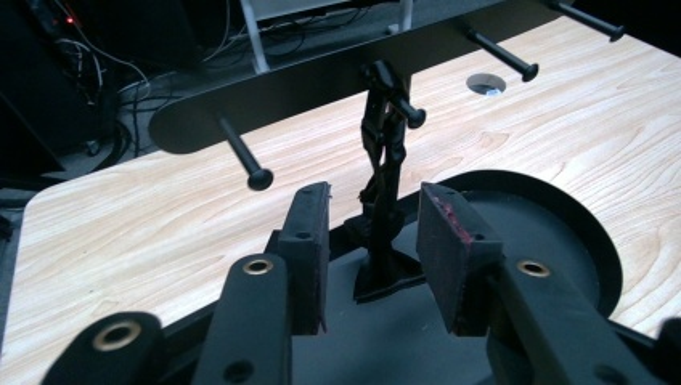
Quick one: the point at column 484, row 47 or the point at column 322, row 156, which is farther out from the camera?
point at column 322, row 156

depth from camera for the point at column 538, row 186
Use cm. Leave out the unit.
30.8

Point to a thin upright post, then give the depth in cm. If something is missing from the image, reply skip.
column 383, row 233, 20.9 cm

